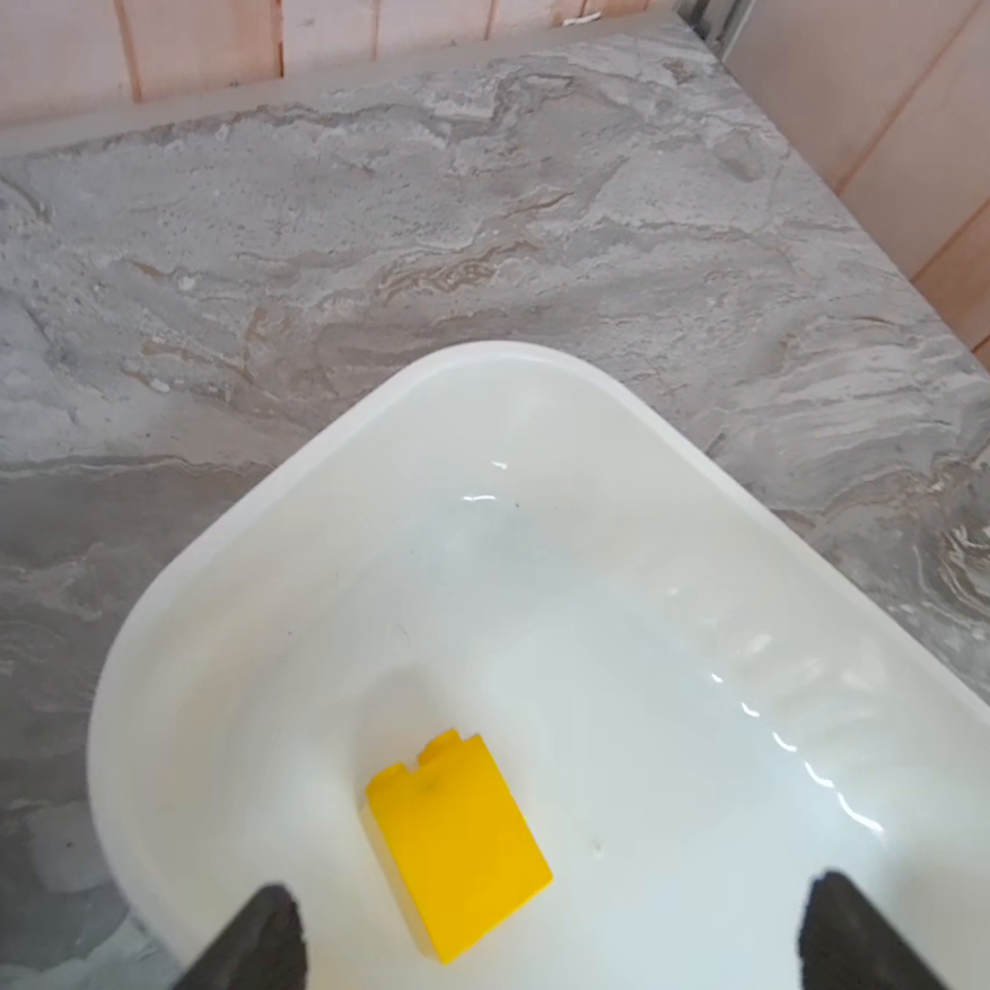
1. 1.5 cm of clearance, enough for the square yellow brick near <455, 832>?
no
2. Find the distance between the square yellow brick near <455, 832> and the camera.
18.6 cm
